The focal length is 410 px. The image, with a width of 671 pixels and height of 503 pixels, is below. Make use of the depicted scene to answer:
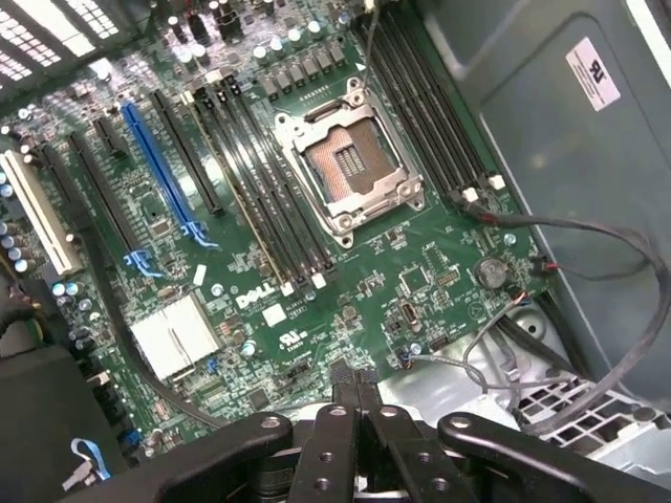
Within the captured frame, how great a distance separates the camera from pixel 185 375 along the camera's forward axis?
10.80 inches

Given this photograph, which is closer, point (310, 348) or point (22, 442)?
point (22, 442)

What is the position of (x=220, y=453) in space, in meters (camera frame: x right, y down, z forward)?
(-0.024, 0.042, 0.087)

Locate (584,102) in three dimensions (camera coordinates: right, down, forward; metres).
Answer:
(0.120, -0.074, 0.197)

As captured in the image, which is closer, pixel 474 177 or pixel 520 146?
pixel 520 146

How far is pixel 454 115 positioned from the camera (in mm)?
287

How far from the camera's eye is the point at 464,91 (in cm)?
28.8

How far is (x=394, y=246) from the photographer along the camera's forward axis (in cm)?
28.8

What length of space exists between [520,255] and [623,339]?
0.081 m

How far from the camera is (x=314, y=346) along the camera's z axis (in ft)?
0.934

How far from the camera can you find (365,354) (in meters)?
0.286

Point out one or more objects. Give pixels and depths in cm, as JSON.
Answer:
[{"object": "open processor socket", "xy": [351, 168], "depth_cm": 28.6}, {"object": "green motherboard", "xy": [418, 263], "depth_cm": 28.9}]

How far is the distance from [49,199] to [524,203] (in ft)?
1.072

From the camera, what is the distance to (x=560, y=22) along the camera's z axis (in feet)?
0.615

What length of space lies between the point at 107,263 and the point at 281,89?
0.165m

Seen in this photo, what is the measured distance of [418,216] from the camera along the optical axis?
28.9 cm

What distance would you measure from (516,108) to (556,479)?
0.223 meters

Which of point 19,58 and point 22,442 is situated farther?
point 19,58
